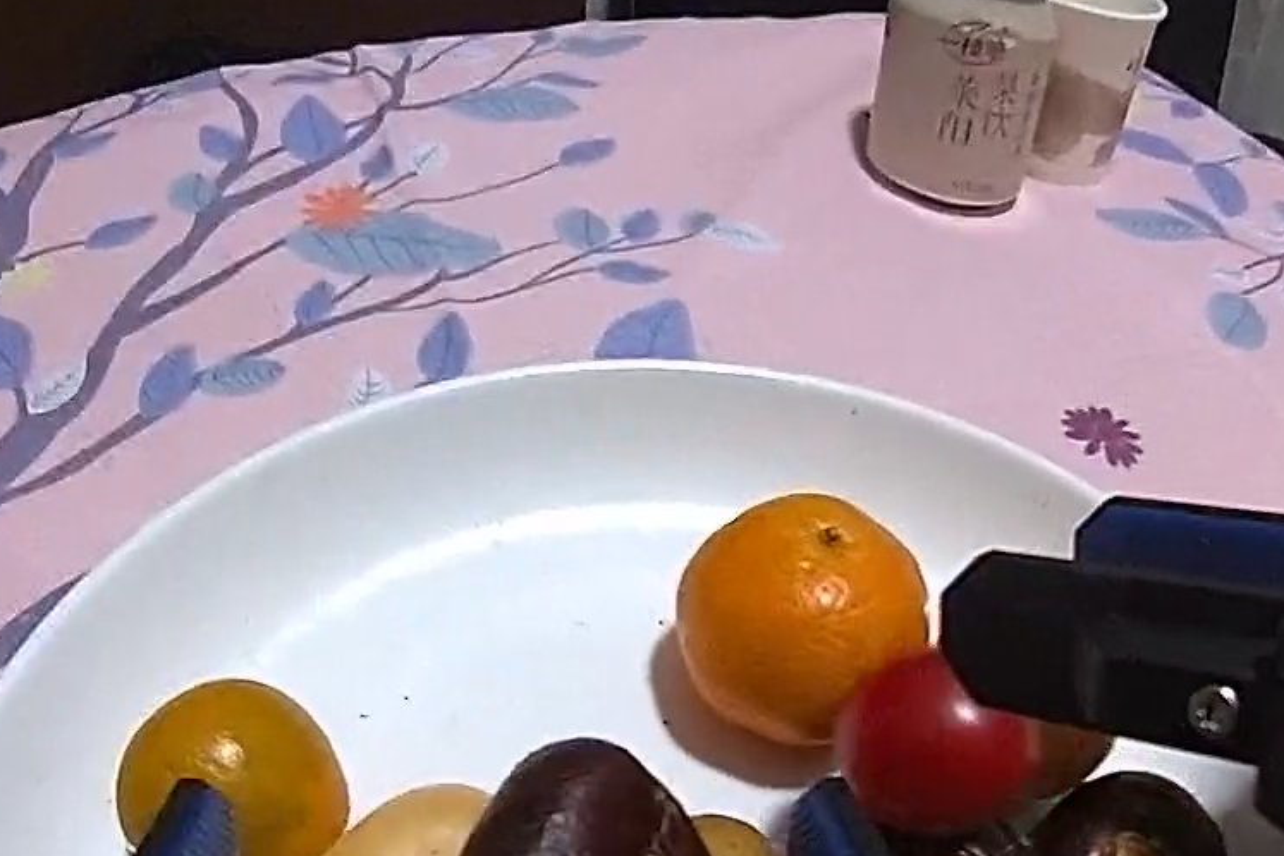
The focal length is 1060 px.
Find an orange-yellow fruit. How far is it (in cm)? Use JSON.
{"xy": [796, 602], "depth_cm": 17.6}
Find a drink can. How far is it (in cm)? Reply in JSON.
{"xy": [968, 19], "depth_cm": 31.2}
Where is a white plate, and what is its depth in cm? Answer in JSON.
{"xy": [452, 571], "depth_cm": 22.0}
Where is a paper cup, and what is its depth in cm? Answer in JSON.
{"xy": [1111, 19], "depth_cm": 32.4}
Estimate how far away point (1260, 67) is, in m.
1.24
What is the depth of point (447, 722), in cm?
20.1
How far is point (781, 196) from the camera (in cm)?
36.0
